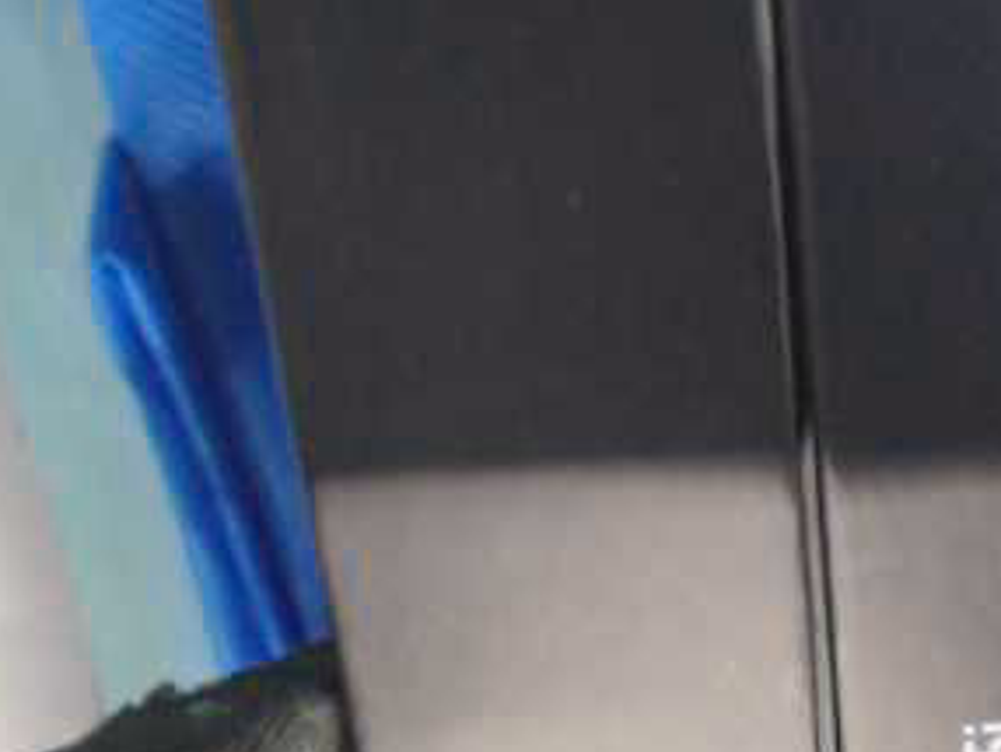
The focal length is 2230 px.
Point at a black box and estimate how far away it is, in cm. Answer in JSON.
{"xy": [495, 12], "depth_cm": 11.7}
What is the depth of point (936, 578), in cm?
13.5
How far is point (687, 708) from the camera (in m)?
0.139
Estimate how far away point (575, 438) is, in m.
0.130
